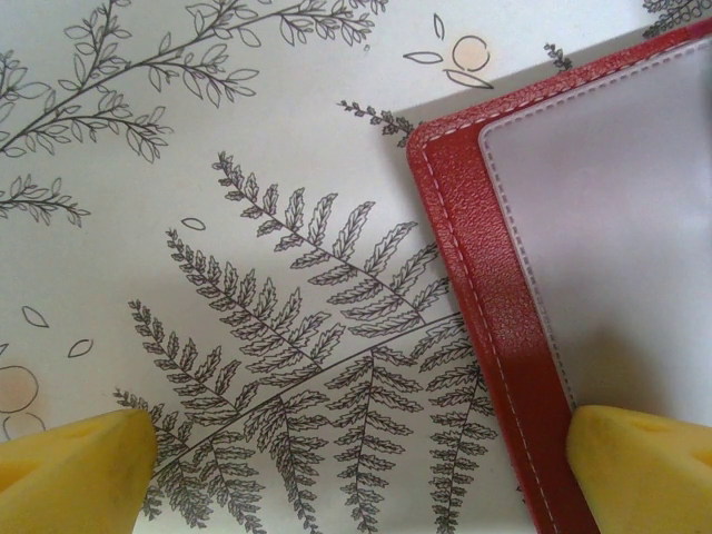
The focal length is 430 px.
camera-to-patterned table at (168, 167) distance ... 9.3 centimetres
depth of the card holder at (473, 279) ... 8.8 centimetres
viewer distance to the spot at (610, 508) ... 8.0 centimetres
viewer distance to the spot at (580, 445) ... 9.0 centimetres
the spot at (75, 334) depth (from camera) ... 9.7 centimetres
